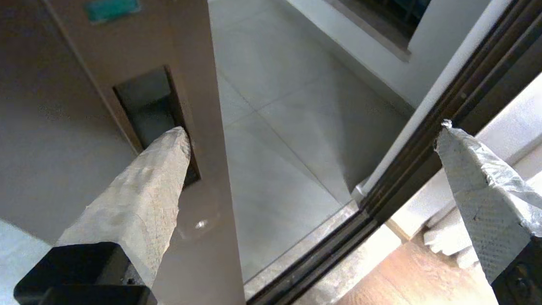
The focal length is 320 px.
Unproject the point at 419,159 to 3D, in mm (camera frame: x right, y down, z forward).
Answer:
(413, 18, 857)

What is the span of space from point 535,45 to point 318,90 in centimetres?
106.2

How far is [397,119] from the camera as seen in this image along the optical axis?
148.8 centimetres

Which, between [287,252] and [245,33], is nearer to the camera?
[287,252]

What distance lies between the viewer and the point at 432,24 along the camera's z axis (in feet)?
3.770

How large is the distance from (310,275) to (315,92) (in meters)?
0.866

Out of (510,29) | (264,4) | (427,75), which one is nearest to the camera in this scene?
(510,29)

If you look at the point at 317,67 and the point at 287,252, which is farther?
the point at 317,67

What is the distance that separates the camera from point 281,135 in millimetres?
1403

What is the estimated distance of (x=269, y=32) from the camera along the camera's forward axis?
1738mm

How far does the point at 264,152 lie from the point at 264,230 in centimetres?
34.0

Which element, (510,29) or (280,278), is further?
(280,278)

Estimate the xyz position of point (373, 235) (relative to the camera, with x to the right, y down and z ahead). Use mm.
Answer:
(370, 300, 1120)

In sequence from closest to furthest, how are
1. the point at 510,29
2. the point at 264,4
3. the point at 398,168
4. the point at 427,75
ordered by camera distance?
the point at 510,29
the point at 398,168
the point at 427,75
the point at 264,4

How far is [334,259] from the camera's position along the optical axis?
1.075 metres

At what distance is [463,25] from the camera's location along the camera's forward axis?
108.4cm

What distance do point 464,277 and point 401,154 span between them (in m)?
0.555

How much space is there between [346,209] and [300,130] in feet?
1.363

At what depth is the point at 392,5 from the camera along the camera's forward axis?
135.8 centimetres

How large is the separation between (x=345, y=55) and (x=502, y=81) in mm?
1080

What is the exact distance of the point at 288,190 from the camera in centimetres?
127.0

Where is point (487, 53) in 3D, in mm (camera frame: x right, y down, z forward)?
(409, -188, 572)

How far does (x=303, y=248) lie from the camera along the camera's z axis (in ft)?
3.728
